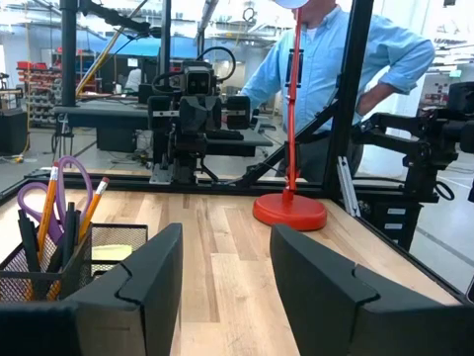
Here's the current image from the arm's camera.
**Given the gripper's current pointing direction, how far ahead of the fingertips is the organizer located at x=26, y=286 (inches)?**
5.5 inches

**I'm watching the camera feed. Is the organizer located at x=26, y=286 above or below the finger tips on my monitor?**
Below

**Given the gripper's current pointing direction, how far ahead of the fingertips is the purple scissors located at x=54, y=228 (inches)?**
7.5 inches

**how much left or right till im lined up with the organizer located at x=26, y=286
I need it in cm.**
16.7 centimetres to the left

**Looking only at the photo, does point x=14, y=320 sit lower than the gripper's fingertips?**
Yes

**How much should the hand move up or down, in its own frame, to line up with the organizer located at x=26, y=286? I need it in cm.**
13.1 centimetres down

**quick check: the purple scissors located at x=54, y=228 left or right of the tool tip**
Left

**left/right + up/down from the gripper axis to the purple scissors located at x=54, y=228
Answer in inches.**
6.2 inches to the left and 4.0 inches down

